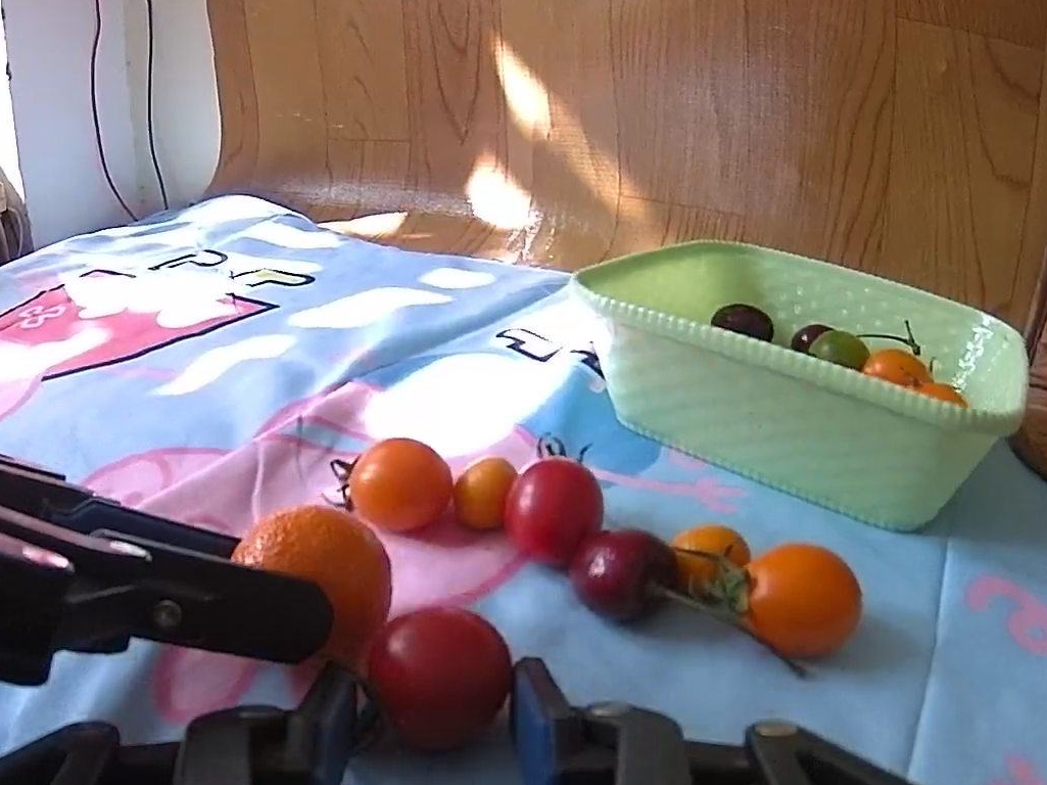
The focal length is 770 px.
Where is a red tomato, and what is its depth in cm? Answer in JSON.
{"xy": [438, 677], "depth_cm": 13.9}
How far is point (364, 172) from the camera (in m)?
0.593
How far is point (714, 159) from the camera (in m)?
0.420
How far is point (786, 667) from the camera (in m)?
0.175
